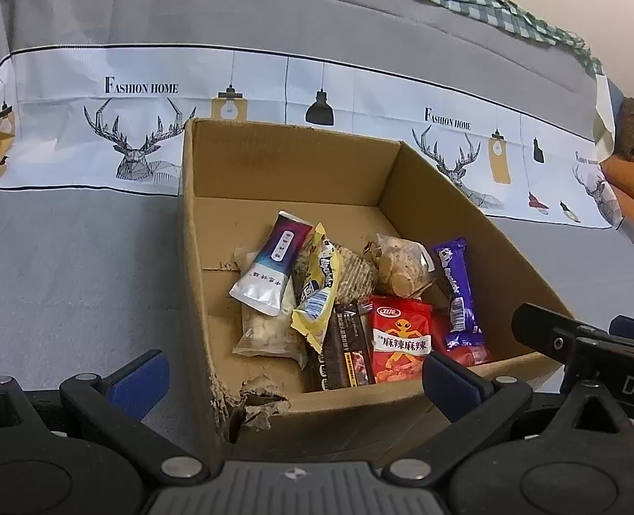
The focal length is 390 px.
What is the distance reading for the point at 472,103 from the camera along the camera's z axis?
2.595 feet

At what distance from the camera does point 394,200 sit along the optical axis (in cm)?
51.5

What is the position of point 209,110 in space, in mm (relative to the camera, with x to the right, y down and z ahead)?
(-181, -253, 613)

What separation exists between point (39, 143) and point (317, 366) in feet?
1.89

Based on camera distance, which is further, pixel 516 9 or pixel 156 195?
pixel 516 9

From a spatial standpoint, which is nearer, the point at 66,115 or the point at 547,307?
the point at 547,307

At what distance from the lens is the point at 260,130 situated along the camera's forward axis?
0.43 metres

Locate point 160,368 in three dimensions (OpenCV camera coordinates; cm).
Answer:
(-5.3, 3.8, 12.2)

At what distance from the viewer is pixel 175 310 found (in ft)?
1.15

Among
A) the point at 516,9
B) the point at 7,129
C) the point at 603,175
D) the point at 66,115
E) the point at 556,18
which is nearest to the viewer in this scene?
the point at 7,129

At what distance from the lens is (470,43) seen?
29.10 inches

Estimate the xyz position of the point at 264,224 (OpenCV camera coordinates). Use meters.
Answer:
(-0.061, -0.039, 0.453)

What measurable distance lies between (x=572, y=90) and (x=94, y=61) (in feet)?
4.02

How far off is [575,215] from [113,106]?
108.8cm

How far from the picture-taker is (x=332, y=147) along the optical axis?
469 mm

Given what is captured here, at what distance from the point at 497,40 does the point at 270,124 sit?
2.294 feet

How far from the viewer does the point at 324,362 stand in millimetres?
289

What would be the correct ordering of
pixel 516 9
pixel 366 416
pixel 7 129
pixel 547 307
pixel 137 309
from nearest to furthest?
pixel 366 416 < pixel 547 307 < pixel 137 309 < pixel 7 129 < pixel 516 9

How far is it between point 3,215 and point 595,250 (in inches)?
43.49

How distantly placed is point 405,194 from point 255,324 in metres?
0.29

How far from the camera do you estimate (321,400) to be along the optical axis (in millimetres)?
168

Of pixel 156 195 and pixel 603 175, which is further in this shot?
pixel 603 175

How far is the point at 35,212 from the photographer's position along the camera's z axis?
15.34 inches
